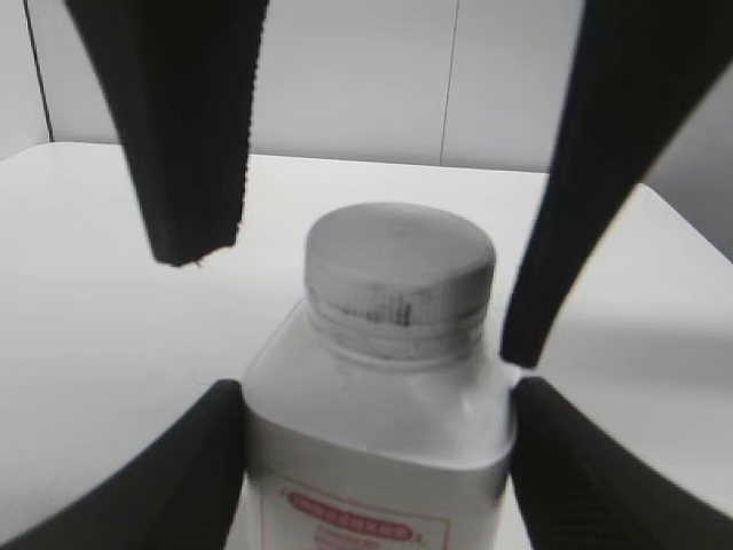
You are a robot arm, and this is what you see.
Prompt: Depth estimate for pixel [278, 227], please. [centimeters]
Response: 45.3 cm or so.

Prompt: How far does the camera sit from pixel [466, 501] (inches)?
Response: Close to 3.8 in.

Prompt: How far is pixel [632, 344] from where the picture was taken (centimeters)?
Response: I'd estimate 33.8 cm.

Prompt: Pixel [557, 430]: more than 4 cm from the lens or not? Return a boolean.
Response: true

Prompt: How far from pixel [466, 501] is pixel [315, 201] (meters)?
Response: Just about 0.421 m.

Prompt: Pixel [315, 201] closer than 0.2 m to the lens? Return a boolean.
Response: false

